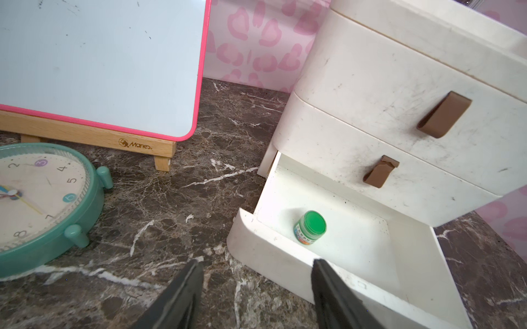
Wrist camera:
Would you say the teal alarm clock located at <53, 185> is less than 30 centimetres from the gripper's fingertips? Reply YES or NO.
YES

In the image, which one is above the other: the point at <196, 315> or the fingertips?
the fingertips

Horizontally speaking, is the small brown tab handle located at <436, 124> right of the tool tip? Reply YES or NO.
YES

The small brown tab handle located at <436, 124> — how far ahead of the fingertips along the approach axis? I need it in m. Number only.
0.108

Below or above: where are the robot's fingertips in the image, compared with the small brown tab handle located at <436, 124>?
below

